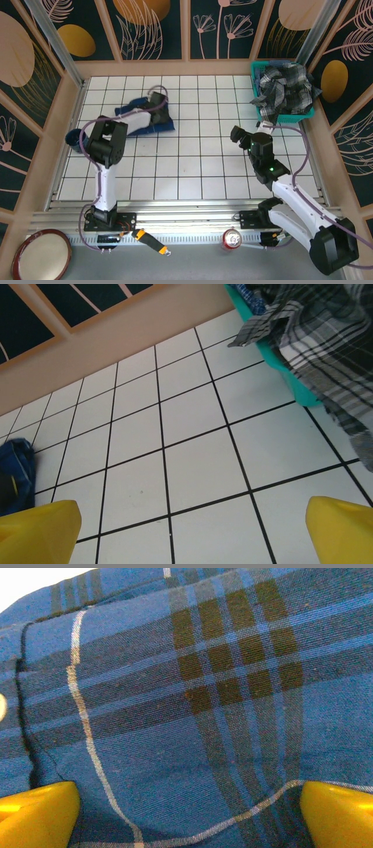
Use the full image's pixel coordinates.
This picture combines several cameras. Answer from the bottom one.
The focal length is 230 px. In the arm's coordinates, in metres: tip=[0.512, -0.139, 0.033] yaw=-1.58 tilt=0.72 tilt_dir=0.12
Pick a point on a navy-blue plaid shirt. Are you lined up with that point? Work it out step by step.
Navy-blue plaid shirt: pixel (204, 684)
Spot straight below the gripper: (188, 793)
Error right in the picture ~ 0.008 m
Error up in the picture ~ 0.042 m
Picture right, in the arm's axes = (cos(yaw), sin(yaw)) = (cos(-1.58), sin(-1.58)) = (-0.009, -1.000)
Picture up, in the arm's axes = (-sin(yaw), cos(yaw)) = (1.000, -0.009)
Move = error right * picture right + error up * picture up = 0.008 * (-0.009, -1.000) + 0.042 * (1.000, -0.009) = (0.042, -0.008) m
New position = tip + move = (0.512, -0.139) + (0.042, -0.008) = (0.554, -0.147) m
Length of the move = sqrt(0.042**2 + (-0.008)**2) = 0.043 m
Lined up (within 0.02 m)? 0.043 >= 0.02, so no
